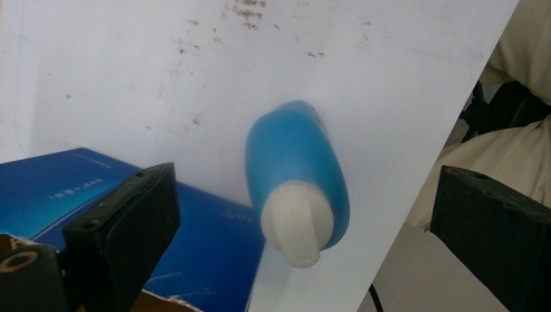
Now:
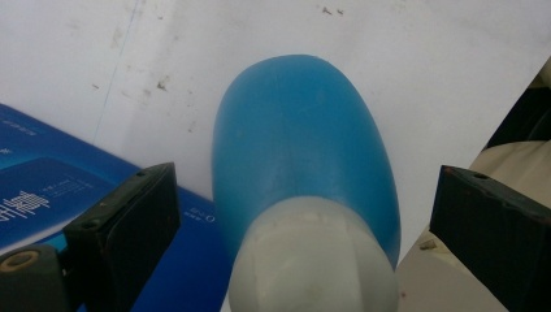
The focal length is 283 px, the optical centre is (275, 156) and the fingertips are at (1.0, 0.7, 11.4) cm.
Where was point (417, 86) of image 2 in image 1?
[387, 100]
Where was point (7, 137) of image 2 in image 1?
[95, 170]
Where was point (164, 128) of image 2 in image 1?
[200, 152]
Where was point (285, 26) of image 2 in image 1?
[282, 69]
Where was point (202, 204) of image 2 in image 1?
[235, 207]
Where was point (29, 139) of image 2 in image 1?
[108, 171]
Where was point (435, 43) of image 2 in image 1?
[396, 68]
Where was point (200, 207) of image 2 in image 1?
[233, 209]
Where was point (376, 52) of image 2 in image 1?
[352, 80]
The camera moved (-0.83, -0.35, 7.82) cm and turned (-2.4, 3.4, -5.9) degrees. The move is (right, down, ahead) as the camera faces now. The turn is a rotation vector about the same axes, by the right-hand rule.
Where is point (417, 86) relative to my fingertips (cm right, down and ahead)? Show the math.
Same point in image 1: (387, 100)
Lens distortion: small
Without the rotation = (387, 100) rotated by (2.4, -3.4, 5.9) degrees = (375, 100)
Parallax in x = 375 - 417 = -42 px
Pixels from centre = 375 - 275 = 100 px
Depth = (focal length * move right - pixels from centre * move ahead) / parallax = (283 * (-0.83) - 100 * 7.82) / (-42) = (-234.89 - 782) / (-42) = -1016.89 / (-42) = 24.2 cm
Right of the camera = (x - centre x) * depth / focal length = (417 - 275) * 24.2 / 283 = 12.1 cm
Down from the camera = (y - centre y) * depth / focal length = (86 - 156) * 24.2 / 283 = -6.0 cm
From the fingertips = (right, down, depth) - fingertips = (12.1, -6.0, 24.2) - (1.0, 0.7, 11.4) = (11.1, -6.7, 12.8) cm
Between the fingers? no
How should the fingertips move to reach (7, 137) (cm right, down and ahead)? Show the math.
Same point in image 1: (95, 170)
Lens distortion: small
Without the rotation = (95, 170) rotated by (2.4, -3.4, 5.9) degrees = (71, 138)
Parallax in x = 71 - 7 = 64 px
Pixels from centre = 71 - 275 = -204 px
Depth = (focal length * move right - pixels from centre * move ahead) / parallax = (283 * (-0.83) - (-204) * 7.82) / 64 = (-234.89 - (-1595.28)) / 64 = 1360.39 / 64 = 21.3 cm
Right of the camera ~ -20.4 cm
Down from the camera ~ -1.5 cm
From the fingertips = (right, down, depth) - fingertips = (-20.4, -1.5, 21.3) - (1.0, 0.7, 11.4) = (-21.4, -2.2, 9.9) cm
Between the fingers? no
